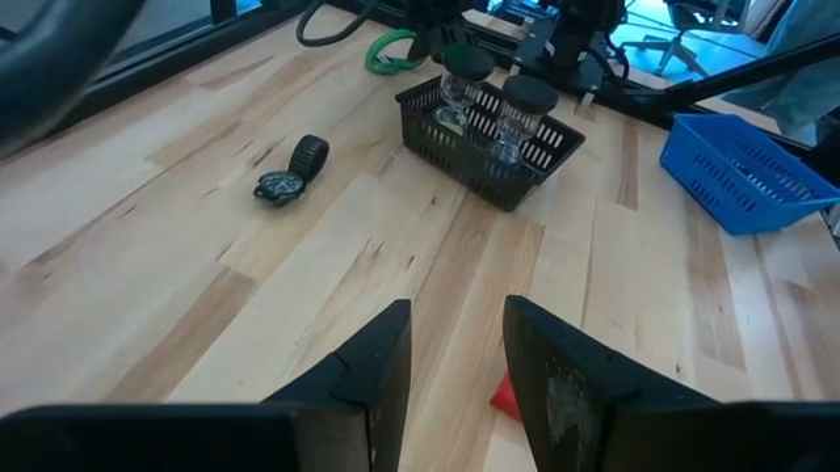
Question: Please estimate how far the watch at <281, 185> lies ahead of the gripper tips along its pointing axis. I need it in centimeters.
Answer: That'd be 23.3 cm.

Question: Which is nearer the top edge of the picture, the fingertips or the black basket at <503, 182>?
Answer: The black basket at <503, 182> is nearer the top of the picture than the fingertips.

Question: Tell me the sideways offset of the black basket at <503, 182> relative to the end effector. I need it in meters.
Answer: I'd say 0.059 m to the right.

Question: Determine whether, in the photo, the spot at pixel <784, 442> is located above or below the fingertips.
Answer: In the photo, the spot at pixel <784, 442> is below the fingertips.

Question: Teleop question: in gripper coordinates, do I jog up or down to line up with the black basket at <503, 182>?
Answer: Shift down.

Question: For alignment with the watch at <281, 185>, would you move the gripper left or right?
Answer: Left!

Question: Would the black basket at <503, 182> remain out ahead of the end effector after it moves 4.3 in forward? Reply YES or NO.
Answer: YES.

